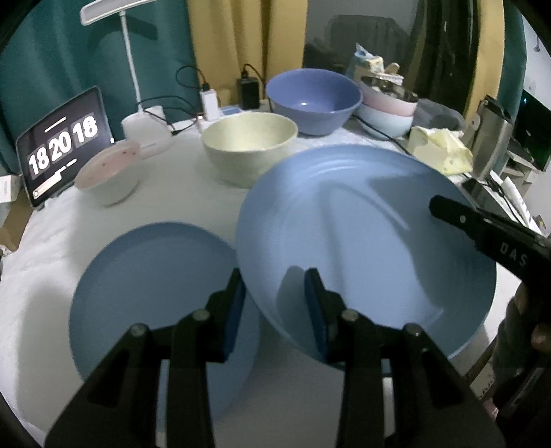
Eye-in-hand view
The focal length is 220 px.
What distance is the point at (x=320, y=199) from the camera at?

Around 17.4 cm.

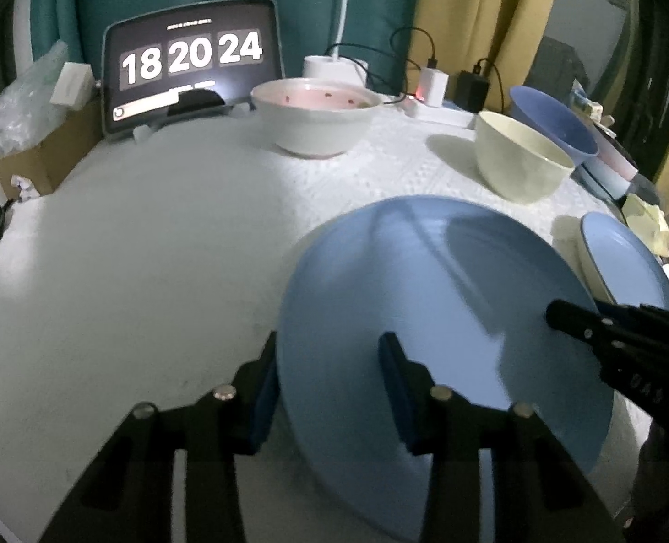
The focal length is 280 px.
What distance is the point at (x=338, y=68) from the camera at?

Around 30.7 cm.

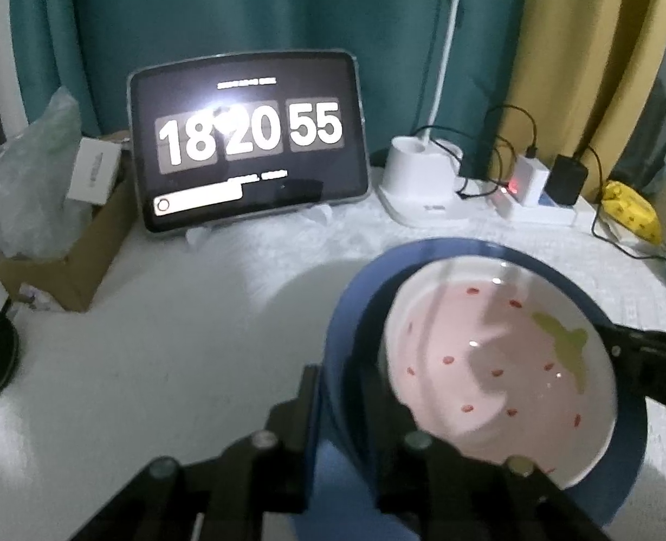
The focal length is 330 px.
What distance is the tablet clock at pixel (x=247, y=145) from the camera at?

Around 31.4 cm.

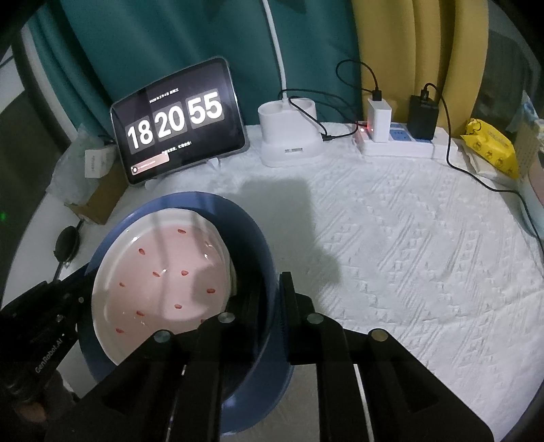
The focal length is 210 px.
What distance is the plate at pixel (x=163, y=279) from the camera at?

Around 16.6 cm.

